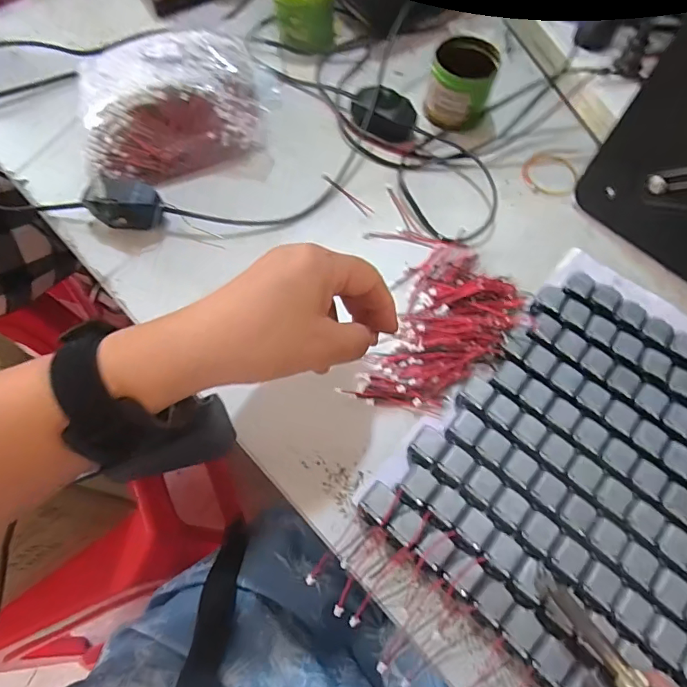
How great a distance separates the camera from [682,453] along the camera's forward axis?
29.0cm

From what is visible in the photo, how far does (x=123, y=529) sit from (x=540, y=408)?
0.510 metres

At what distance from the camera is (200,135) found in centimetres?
38.7

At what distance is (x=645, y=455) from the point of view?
11.43 inches

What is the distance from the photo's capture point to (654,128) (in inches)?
12.44

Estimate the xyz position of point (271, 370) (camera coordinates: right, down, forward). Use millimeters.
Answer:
(-34, 13, 225)

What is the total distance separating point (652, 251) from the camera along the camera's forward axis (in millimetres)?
359

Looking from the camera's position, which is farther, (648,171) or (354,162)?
(354,162)

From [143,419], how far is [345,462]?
0.133 metres

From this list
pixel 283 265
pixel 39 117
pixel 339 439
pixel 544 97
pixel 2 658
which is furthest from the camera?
pixel 2 658

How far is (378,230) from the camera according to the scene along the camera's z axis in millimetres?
379

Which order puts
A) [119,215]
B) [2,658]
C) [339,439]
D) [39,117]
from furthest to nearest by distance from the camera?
[2,658] → [39,117] → [119,215] → [339,439]

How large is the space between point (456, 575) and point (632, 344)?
0.638ft

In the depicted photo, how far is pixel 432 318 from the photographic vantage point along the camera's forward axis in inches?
13.19

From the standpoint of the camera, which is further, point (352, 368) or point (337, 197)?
point (337, 197)

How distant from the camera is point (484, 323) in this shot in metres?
0.327

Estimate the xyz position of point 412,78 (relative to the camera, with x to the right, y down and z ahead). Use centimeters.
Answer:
(6.6, -25.4, 45.2)

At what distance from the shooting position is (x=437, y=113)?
1.363 feet

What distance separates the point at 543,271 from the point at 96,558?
0.575m

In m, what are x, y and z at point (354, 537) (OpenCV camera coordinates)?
(0.007, 0.116, 0.282)

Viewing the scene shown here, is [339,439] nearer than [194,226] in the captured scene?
Yes

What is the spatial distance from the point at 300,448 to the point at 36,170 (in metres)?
0.342

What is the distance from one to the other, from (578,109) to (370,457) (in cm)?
35.8
